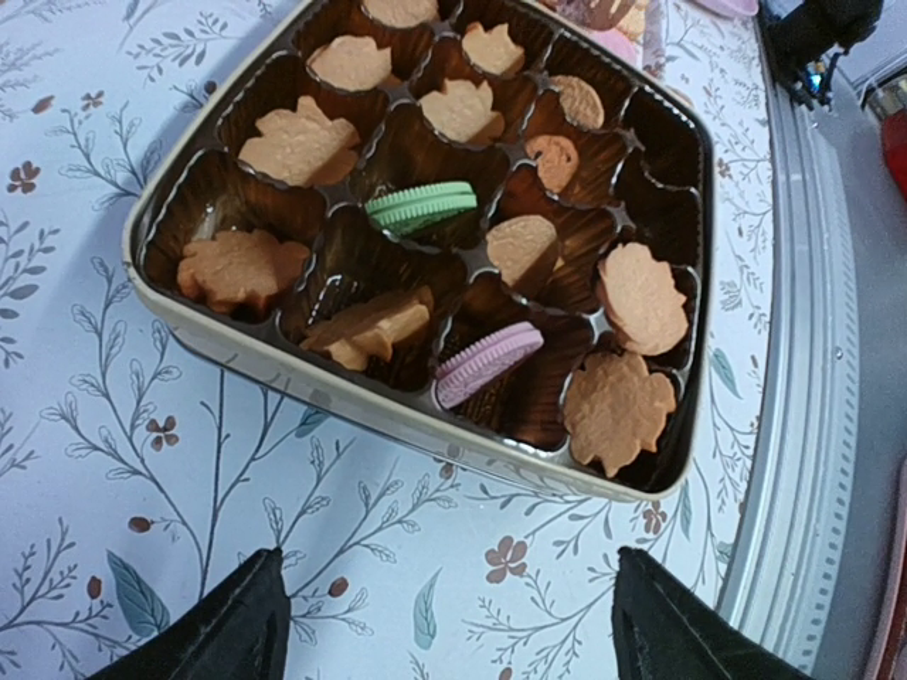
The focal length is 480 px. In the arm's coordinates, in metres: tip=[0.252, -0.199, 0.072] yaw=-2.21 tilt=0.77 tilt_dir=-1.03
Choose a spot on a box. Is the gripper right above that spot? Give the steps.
Box: at (355, 390)
Going straight down, the gripper lands at: (381, 529)
Gap right in the picture ≈ -0.019 m
Gap up in the picture ≈ 0.042 m
Picture right, in the arm's axes = (cos(yaw), sin(yaw)) = (cos(-2.21), sin(-2.21)) = (-0.597, -0.803)
Picture up, in the arm's axes = (-sin(yaw), cos(yaw)) = (0.803, -0.597)
Move = gap right × picture right + gap up × picture up = -0.019 × (-0.597, -0.803) + 0.042 × (0.803, -0.597) = (0.045, -0.010) m
Target = tip + move = (0.252, -0.199) + (0.045, -0.010) = (0.297, -0.209) m
Distance to move = √(0.045² + (-0.010)²) = 0.046 m
Lined up (within 0.02 m)? 0.046 ≥ 0.02, so no
